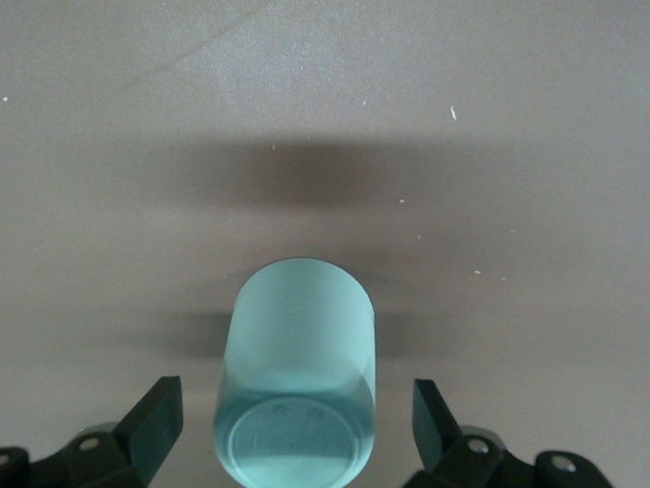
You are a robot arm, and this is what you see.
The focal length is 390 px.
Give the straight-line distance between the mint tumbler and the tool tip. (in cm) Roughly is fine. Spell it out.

four centimetres

